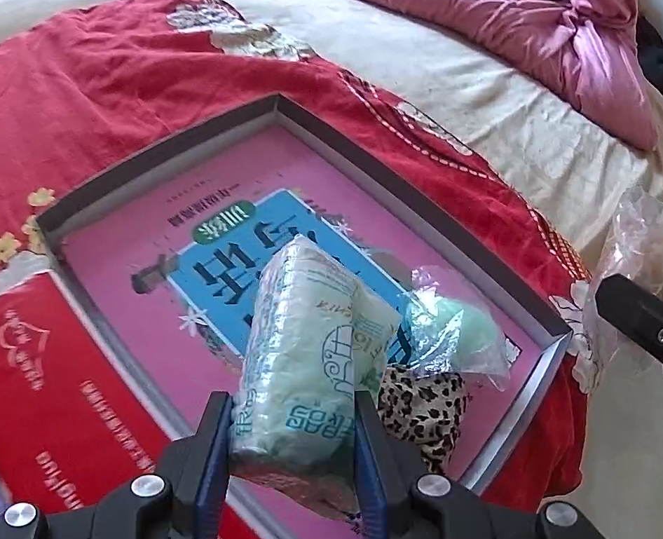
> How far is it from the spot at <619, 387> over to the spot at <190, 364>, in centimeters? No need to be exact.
Looks like 108 centimeters.
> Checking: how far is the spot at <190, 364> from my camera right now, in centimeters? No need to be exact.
The depth is 23 centimeters.
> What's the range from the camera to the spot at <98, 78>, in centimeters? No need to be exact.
36 centimeters.
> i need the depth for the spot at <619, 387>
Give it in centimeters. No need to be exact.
The depth is 89 centimeters.
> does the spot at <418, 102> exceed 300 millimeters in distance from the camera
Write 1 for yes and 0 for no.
1
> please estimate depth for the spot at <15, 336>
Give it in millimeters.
It's 140 millimeters away.
